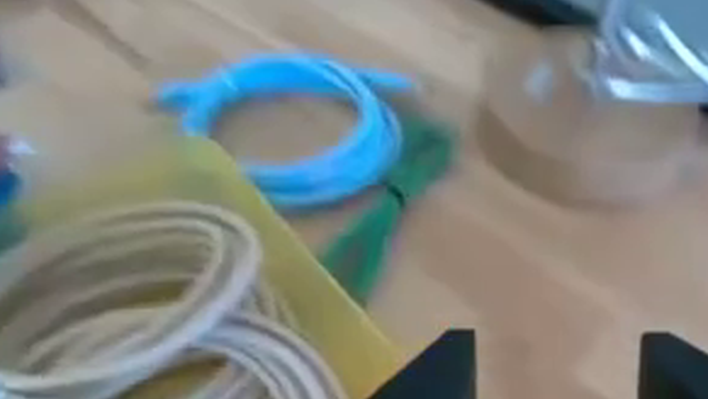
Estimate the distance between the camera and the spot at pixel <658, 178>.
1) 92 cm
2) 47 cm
2

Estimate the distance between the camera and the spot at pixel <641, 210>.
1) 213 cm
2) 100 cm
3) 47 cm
3

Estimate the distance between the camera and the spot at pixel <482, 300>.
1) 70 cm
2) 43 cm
2

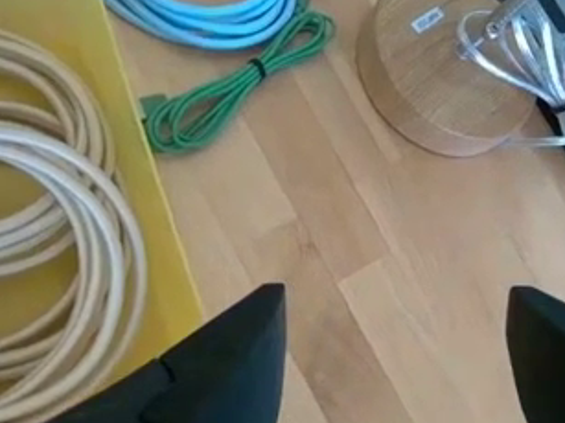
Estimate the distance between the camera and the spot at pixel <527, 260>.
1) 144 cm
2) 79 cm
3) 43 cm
3

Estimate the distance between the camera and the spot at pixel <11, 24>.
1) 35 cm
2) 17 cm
1

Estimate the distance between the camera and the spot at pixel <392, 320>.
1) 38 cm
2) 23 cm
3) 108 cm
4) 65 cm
1

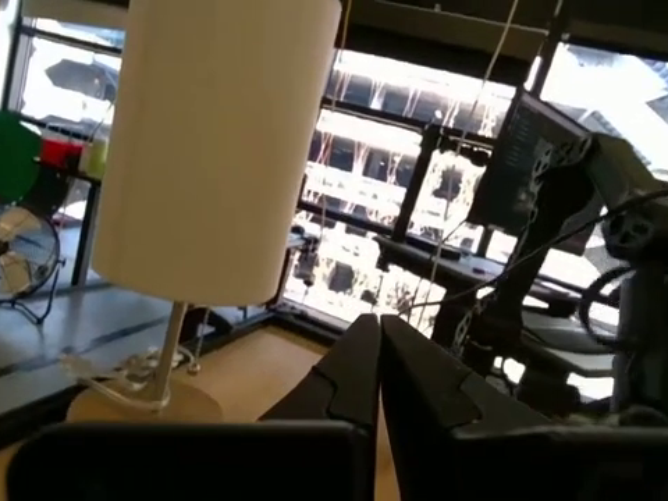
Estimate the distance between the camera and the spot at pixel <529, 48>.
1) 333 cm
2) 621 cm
1

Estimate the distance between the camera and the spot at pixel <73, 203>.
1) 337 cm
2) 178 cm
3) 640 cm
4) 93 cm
1

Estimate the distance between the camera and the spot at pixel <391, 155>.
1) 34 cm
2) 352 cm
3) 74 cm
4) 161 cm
2

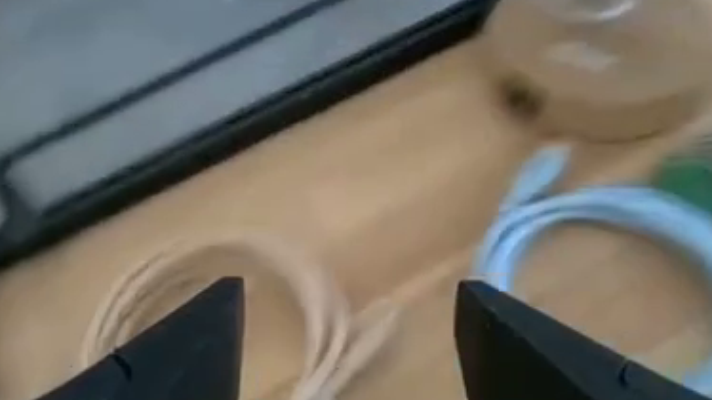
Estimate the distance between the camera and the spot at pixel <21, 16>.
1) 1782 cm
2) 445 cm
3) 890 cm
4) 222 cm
4

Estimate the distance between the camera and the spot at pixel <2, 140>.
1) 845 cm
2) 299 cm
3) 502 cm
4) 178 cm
4

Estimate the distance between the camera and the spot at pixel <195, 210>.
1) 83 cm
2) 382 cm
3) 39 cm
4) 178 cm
3

